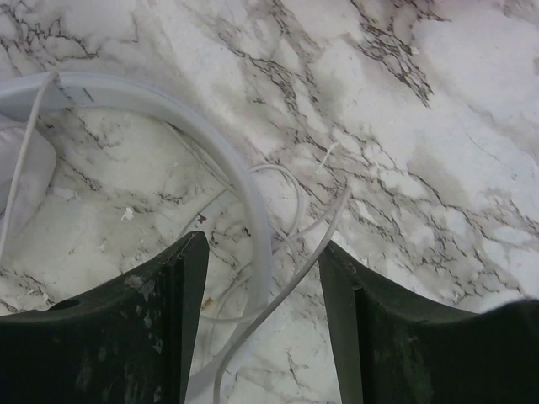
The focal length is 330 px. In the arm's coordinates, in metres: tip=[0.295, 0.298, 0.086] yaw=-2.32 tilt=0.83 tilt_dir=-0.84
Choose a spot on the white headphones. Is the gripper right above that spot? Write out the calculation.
White headphones: at (73, 88)
Spot straight below the gripper: (254, 231)
Offset right in the image ≈ -0.098 m
Offset up in the image ≈ 0.084 m
Image right, in the arm's axes = (cos(yaw), sin(yaw)) = (cos(-2.32), sin(-2.32)) = (-0.681, -0.732)
Image up, in the arm's axes = (-sin(yaw), cos(yaw)) = (0.732, -0.681)
Move = offset right * image right + offset up * image up = -0.098 * (-0.681, -0.732) + 0.084 * (0.732, -0.681) = (0.128, 0.015) m
Goal = tip + move = (0.295, 0.298) + (0.128, 0.015) = (0.423, 0.313) m
Distance to move = sqrt(0.128^2 + 0.015^2) = 0.129 m
Lined up (within 0.02 m)? 0.129 >= 0.02, so no
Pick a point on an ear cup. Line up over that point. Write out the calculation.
Ear cup: at (38, 168)
Spot straight below the gripper: (254, 231)
Offset right in the image ≈ -0.122 m
Offset up in the image ≈ 0.041 m
Image right, in the arm's axes = (cos(yaw), sin(yaw)) = (cos(-2.32), sin(-2.32)) = (-0.681, -0.732)
Image up, in the arm's axes = (-sin(yaw), cos(yaw)) = (0.732, -0.681)
Move = offset right * image right + offset up * image up = -0.122 * (-0.681, -0.732) + 0.041 * (0.732, -0.681) = (0.113, 0.061) m
Goal = tip + move = (0.295, 0.298) + (0.113, 0.061) = (0.408, 0.359) m
Distance to move = sqrt(0.113^2 + 0.061^2) = 0.128 m
Lined up already (within 0.02 m)? 0.128 >= 0.02, so no
